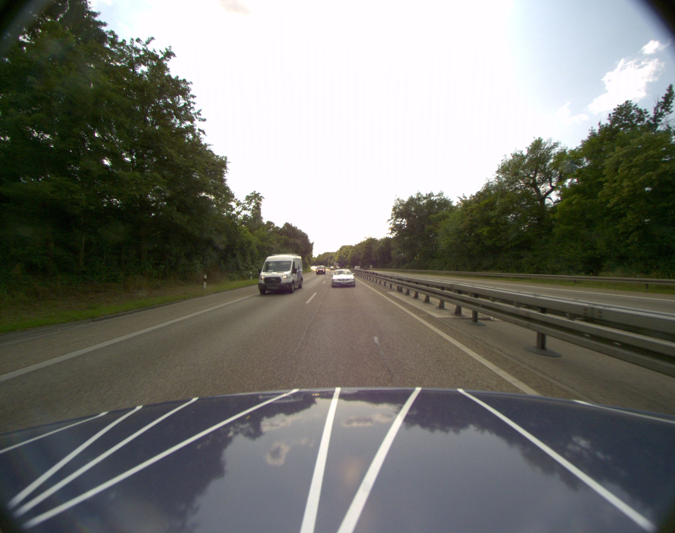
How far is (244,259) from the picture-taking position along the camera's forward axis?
30.2 m

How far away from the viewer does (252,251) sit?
33112mm

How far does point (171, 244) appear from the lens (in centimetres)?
1624

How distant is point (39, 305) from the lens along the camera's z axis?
8.62 m

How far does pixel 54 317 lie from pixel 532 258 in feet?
111

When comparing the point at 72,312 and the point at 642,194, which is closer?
the point at 72,312

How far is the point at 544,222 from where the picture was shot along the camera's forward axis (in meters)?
27.5

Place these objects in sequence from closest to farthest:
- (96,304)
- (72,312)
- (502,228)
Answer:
(72,312), (96,304), (502,228)

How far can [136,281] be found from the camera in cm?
1360

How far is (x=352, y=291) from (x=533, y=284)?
1660 cm

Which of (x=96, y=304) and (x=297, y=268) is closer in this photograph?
(x=96, y=304)

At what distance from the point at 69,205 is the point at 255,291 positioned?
9.99 m

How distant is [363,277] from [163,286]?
2244cm

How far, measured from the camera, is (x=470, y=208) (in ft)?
106

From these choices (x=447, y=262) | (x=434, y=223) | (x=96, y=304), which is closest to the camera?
(x=96, y=304)

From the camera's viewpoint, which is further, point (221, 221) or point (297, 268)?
point (221, 221)

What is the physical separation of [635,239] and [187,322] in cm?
2530

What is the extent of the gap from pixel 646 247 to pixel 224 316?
24489mm

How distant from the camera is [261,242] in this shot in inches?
1488

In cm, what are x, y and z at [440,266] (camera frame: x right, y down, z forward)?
(1951, 4, 4478)

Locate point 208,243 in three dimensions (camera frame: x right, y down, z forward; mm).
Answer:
(-13632, -2396, 25245)

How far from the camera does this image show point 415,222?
55653mm

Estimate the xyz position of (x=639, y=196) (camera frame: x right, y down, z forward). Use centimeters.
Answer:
(1807, -418, 1419)
